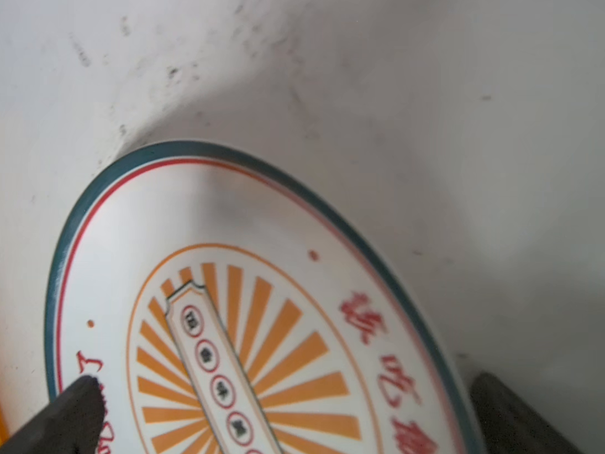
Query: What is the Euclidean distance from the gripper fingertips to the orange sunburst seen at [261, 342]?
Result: approx. 2.5 cm
